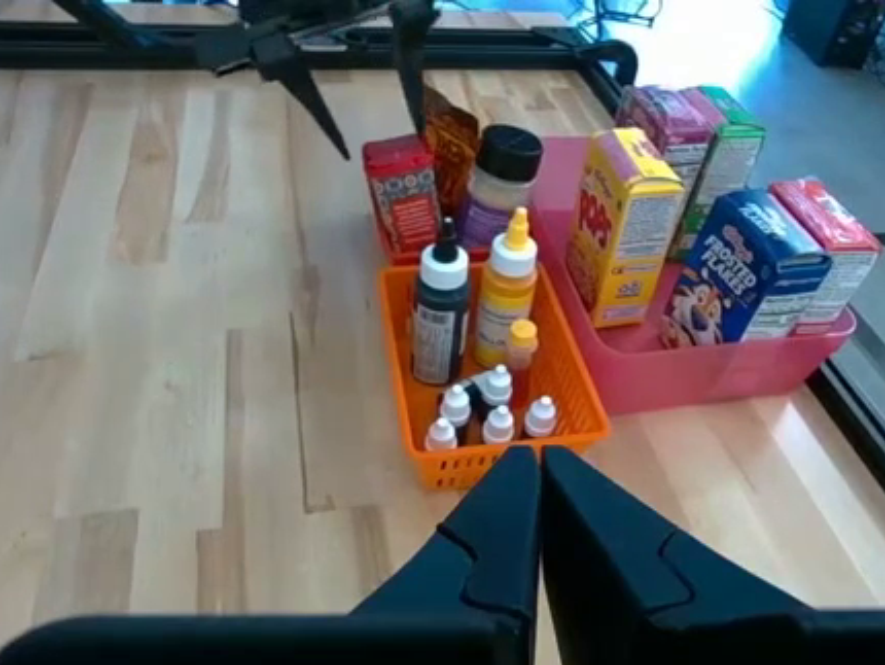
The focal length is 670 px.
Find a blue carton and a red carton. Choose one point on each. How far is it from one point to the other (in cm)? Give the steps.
Blue carton: at (754, 270), depth ~ 39.4 cm
Red carton: at (836, 229), depth ~ 40.2 cm
Difference in the image plane ~ 5.9 cm
Depth difference = 40.2 - 39.4 = 0.8 cm
Distance = sqrt(difference in the image plane**2 + depth difference**2) = sqrt(5.9**2 + 0.8**2) = 6.0 cm
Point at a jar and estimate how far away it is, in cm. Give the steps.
Pixel: (507, 161)
Edge pixels: (483, 246), (517, 127)
Apparent size = sqrt((517 - 483)**2 + (246 - 127)**2) = 124 px
True size ~ 8.2 cm
Distance from the camera = focal length * true size / apparent size = 670 * 8.2 / 124 = 44.3 cm
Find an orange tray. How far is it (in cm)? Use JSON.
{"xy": [453, 470], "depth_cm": 37.2}
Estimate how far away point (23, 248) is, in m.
0.495
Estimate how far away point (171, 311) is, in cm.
46.8
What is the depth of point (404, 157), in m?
0.470
